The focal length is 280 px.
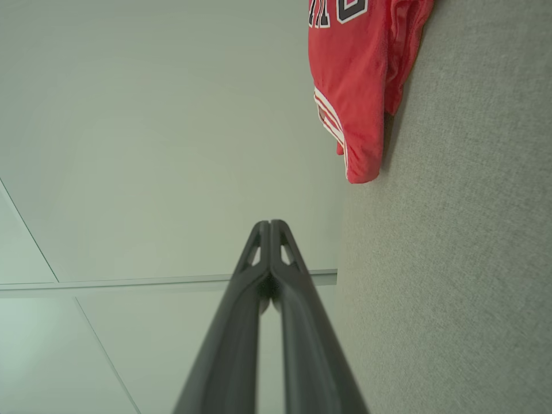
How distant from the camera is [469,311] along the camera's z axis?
15.9 centimetres

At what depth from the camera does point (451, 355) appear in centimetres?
17.7

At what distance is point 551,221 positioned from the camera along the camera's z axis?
0.112 m

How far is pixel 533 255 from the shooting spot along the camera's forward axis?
0.396 ft

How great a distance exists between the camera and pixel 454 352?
0.571 feet

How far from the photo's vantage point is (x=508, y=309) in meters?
0.136

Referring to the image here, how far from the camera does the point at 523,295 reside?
0.128 metres

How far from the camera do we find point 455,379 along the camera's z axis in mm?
177

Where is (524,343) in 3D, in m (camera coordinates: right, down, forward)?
(0.113, 0.062, 0.130)

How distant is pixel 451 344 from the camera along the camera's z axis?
0.576 ft

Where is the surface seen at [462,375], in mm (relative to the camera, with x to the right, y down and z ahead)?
(111, 100, 171)

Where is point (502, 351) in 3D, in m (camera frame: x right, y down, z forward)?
(0.112, 0.071, 0.142)
